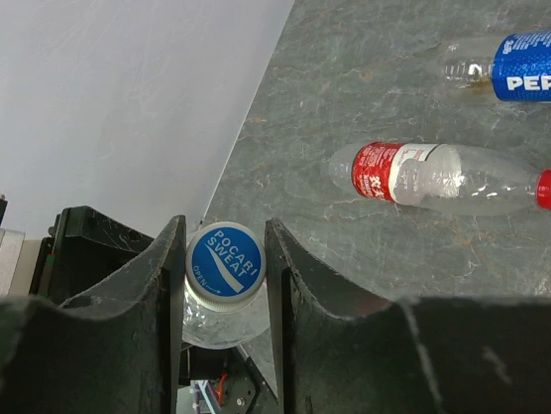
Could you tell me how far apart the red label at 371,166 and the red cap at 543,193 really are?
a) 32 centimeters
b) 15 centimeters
b)

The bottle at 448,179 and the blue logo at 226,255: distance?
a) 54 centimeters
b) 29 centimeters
b)

